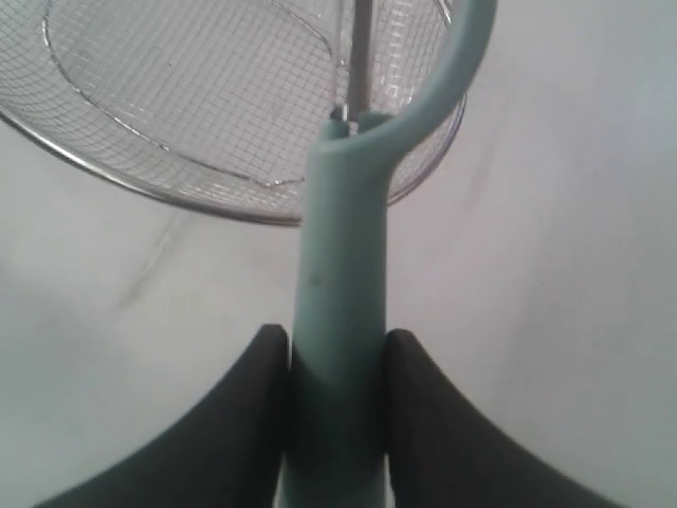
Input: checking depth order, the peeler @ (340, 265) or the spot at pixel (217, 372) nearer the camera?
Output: It looks like the peeler @ (340, 265) is nearer.
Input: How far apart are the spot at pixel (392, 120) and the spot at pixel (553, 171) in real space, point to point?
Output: Approximately 28.1 centimeters.
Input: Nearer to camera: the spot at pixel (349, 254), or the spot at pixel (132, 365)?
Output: That's the spot at pixel (349, 254).
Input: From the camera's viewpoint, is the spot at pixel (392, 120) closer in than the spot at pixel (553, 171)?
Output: yes
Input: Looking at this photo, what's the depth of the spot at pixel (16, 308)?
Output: Roughly 27.9 centimeters.
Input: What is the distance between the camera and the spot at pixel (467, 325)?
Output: 31.5 centimeters or so.
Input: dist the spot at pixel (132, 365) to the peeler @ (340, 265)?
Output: Around 21.8 centimeters.
